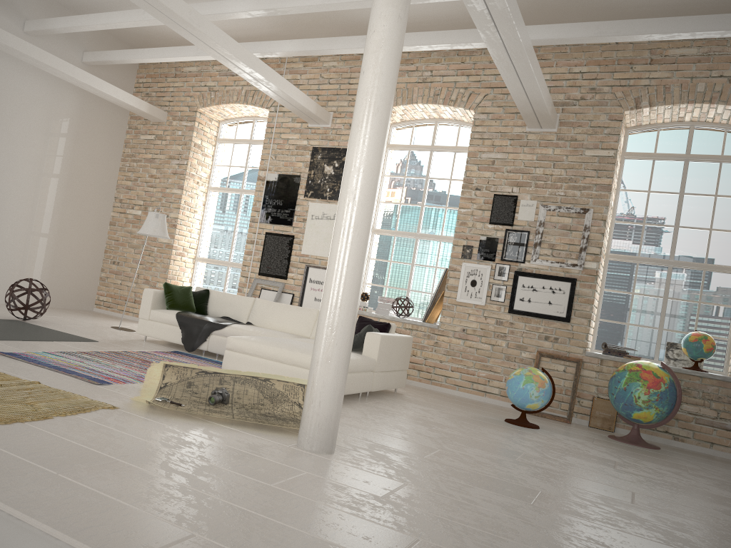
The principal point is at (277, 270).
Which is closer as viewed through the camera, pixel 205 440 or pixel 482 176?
pixel 205 440

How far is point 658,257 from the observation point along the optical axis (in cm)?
780

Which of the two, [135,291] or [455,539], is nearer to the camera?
[455,539]

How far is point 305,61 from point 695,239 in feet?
19.2

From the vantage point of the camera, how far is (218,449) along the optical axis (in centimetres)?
357

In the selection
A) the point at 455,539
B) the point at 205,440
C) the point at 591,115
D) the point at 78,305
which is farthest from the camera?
the point at 78,305

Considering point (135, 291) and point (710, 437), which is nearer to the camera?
point (710, 437)

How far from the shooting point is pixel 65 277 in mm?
10818

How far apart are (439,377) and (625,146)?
12.4 feet

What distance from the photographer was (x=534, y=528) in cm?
312

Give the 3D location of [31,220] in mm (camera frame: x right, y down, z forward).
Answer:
(-3899, -802, 10087)

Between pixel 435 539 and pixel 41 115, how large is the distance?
921 cm

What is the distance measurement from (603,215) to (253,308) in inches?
173

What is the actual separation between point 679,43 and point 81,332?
787cm

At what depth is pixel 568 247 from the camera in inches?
303

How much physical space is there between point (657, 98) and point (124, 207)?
8221 mm

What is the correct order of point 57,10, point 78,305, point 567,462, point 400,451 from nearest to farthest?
1. point 400,451
2. point 567,462
3. point 57,10
4. point 78,305

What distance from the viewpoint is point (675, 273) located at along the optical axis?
7697mm

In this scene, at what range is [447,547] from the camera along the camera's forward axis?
2654 millimetres

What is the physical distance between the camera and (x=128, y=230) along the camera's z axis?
11.3 meters

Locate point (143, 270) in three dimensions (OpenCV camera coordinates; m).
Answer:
(-2.31, 0.00, 10.98)

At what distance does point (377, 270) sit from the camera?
9.60 meters

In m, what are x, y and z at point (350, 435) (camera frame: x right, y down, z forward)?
(0.52, 1.18, 4.55)
